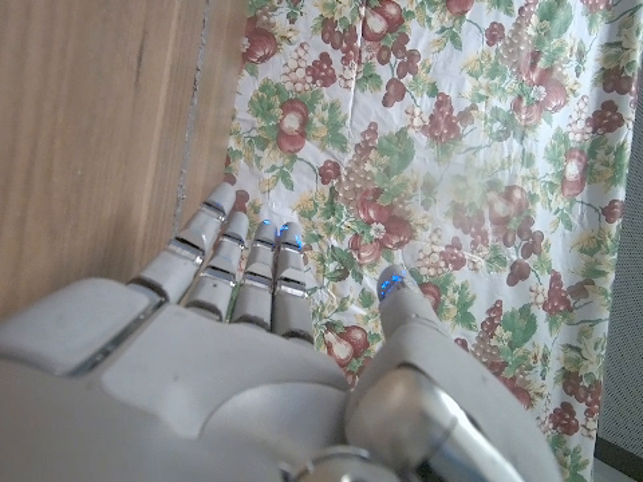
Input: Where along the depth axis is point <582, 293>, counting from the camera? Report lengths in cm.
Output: 68.5 cm
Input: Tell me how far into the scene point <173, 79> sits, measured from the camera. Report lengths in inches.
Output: 8.9 in
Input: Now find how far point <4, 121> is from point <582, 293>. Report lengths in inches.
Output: 35.0 in
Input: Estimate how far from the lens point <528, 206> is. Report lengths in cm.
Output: 66.4 cm
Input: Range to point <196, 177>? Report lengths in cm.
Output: 34.2 cm
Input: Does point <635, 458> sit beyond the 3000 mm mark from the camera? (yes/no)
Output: no
